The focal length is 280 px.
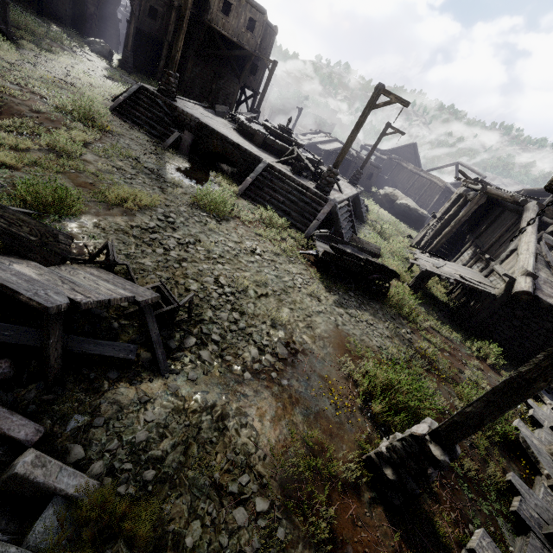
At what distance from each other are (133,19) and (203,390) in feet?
105

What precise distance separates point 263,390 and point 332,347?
2.46 meters

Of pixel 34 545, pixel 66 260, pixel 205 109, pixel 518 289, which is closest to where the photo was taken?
pixel 34 545

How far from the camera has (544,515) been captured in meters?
5.03

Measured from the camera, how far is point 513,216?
1463 cm

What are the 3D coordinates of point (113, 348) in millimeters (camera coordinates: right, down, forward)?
(-2327, 1031, 3951)

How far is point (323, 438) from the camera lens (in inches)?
180

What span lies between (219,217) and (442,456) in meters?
8.56

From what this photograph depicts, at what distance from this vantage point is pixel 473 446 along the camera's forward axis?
20.3 feet

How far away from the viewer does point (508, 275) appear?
1077 centimetres

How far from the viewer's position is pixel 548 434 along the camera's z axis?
7355 millimetres

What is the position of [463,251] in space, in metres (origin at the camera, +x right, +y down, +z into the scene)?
(11.81, -1.55, 17.45)

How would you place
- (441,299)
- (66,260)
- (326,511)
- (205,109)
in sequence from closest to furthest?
(326,511)
(66,260)
(441,299)
(205,109)

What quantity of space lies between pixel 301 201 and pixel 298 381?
9.08 m

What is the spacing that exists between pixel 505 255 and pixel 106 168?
16.5 meters

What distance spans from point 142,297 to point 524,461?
8.92 m

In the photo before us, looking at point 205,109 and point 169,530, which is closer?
point 169,530

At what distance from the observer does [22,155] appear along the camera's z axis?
700 cm

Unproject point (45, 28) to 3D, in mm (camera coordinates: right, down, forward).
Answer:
(-17829, -19162, 21328)

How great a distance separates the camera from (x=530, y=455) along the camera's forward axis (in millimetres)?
6344

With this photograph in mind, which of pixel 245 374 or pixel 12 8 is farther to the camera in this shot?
pixel 12 8

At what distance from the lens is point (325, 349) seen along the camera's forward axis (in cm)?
651

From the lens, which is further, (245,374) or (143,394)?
(245,374)
